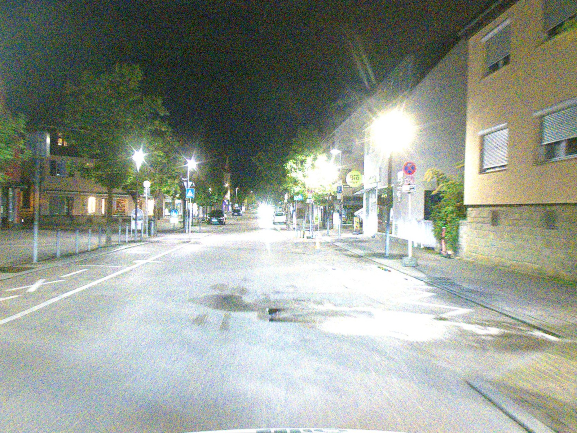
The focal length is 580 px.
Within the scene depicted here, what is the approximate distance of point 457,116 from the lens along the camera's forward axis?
27892 millimetres

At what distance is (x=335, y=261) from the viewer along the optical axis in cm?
1978

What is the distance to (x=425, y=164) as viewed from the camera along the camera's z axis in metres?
27.9

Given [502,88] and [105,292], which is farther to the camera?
[502,88]

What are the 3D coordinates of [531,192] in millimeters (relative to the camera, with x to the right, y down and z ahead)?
(6502, -617, 15826)

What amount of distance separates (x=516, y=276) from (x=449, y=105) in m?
14.9

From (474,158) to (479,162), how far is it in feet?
1.67

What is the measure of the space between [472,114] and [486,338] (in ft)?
46.0

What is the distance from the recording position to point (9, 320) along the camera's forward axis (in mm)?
8287

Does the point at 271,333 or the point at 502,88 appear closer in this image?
the point at 271,333

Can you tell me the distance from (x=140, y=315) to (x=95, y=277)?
5481mm

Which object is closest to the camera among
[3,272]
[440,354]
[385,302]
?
[440,354]

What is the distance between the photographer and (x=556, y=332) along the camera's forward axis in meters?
7.94

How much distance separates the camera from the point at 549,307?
386 inches

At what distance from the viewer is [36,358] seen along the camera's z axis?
6185 mm

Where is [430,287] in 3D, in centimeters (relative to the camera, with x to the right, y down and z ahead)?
(312, 148, 1296)

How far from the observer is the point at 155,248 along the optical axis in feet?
85.1

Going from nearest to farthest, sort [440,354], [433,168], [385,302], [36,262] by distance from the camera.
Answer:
1. [440,354]
2. [385,302]
3. [36,262]
4. [433,168]

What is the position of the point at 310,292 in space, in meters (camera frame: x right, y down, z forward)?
(0.46, 1.49, 12.12)

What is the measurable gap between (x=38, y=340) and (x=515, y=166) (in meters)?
13.9

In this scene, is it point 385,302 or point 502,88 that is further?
point 502,88

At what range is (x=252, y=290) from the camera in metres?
12.1

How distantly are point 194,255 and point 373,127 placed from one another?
1992 centimetres
